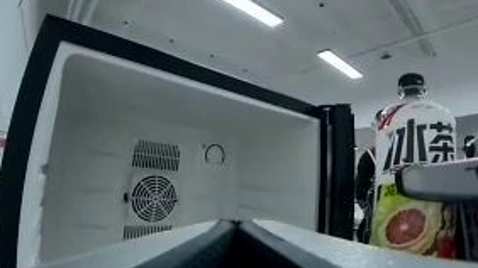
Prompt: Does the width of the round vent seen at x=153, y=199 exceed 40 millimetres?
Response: yep

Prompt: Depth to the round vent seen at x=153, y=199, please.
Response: 428 millimetres or so.

